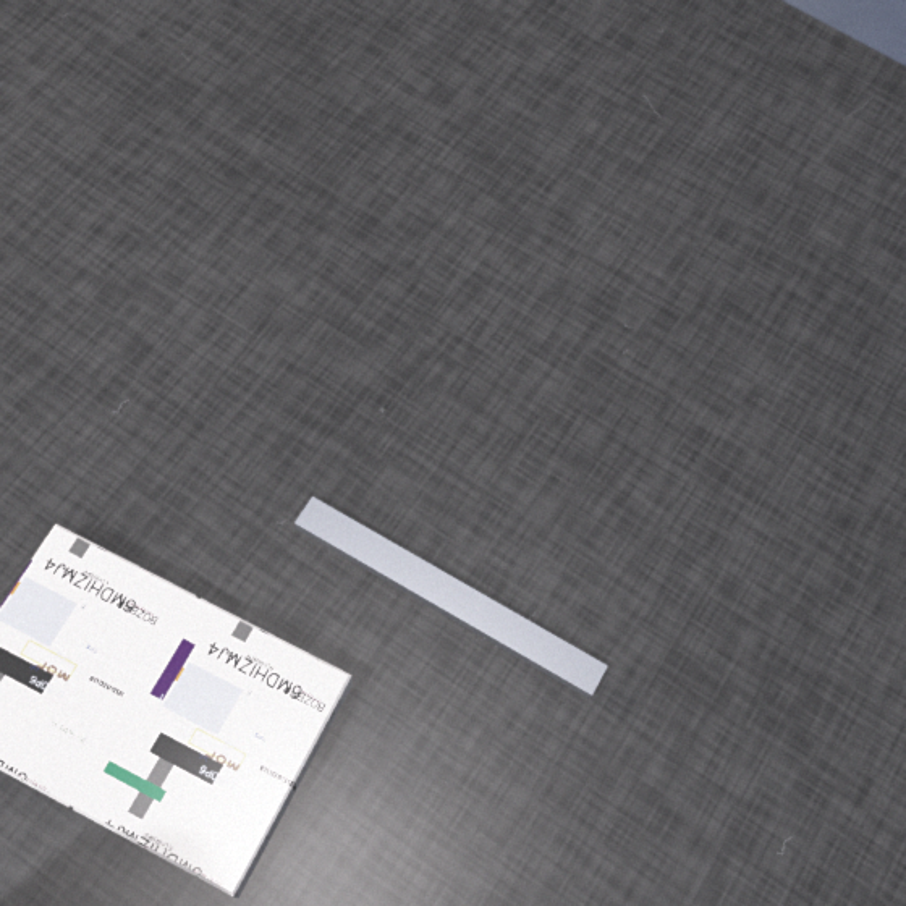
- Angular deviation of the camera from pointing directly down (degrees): 23
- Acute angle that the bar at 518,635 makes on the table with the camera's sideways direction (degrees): 30
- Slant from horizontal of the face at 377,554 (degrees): 0
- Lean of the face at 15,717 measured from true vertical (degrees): 90
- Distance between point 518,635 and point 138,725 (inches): 4
